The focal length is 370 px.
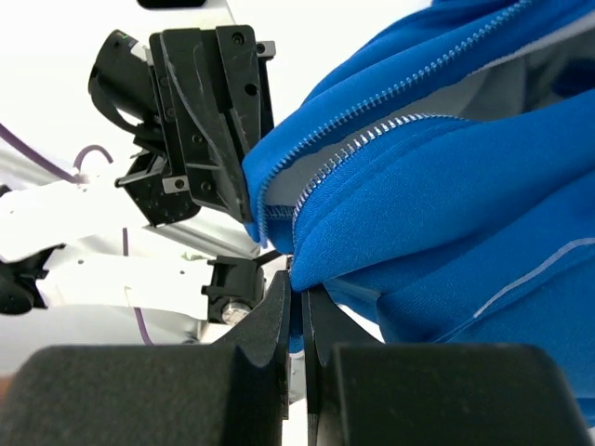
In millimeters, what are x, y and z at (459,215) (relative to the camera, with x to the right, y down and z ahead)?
(51, -4, 119)

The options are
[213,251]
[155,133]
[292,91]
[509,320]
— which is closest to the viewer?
[509,320]

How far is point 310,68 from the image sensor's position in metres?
0.62

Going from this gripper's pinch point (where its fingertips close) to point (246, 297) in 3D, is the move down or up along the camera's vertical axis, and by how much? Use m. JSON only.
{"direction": "down", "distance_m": 0.066}

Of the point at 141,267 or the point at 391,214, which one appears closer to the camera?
the point at 391,214

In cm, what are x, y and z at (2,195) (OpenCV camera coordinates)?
(-32.8, -3.5, 39.3)

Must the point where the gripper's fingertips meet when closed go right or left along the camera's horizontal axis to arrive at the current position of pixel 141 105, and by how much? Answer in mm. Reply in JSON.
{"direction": "left", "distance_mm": 127}

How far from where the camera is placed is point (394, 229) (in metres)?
0.12

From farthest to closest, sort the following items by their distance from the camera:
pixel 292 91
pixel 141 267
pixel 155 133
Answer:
pixel 292 91
pixel 141 267
pixel 155 133

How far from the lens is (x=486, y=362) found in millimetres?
33

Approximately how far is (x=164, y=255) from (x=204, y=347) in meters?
0.83

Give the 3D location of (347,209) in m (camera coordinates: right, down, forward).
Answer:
(0.014, -0.006, 0.122)

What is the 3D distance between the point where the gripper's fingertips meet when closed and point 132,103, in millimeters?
230

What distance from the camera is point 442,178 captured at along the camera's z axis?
0.12 meters

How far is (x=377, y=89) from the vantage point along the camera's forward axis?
13.0cm

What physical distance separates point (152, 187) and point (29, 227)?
5.81 inches

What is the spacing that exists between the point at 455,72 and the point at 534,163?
4.4cm

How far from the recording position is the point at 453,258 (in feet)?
0.41

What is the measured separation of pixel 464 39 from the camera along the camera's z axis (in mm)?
127

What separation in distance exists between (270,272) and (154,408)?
502mm

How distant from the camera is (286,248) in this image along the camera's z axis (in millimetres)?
176

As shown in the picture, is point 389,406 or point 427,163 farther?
point 427,163

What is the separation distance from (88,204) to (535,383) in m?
0.39

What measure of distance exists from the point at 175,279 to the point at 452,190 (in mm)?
397

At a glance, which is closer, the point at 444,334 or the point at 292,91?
the point at 444,334

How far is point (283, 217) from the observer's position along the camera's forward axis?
17.0 centimetres

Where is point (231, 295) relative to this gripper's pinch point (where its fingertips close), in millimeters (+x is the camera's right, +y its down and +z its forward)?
(-87, 61, 301)
